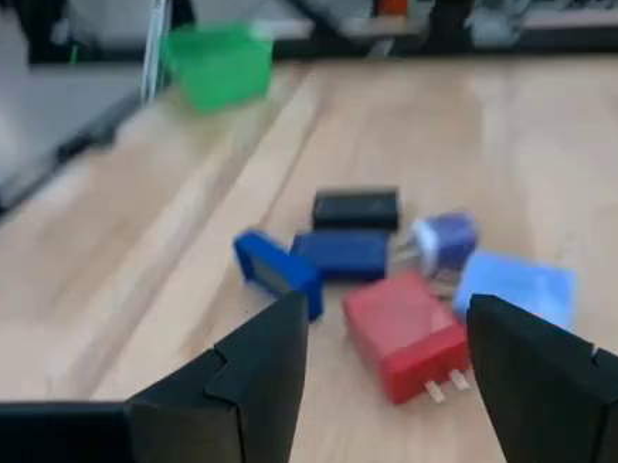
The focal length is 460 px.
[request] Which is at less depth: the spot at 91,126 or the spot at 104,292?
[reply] the spot at 104,292
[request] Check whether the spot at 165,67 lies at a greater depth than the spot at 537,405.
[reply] yes
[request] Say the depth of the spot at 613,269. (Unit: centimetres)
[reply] roughly 26.3 centimetres
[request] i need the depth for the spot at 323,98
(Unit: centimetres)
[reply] roughly 51.7 centimetres
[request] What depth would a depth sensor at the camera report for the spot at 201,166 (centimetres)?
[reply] roughly 42.8 centimetres
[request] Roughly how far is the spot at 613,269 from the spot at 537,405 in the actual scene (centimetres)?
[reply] roughly 24.1 centimetres
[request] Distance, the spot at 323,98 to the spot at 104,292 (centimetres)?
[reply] roughly 31.9 centimetres
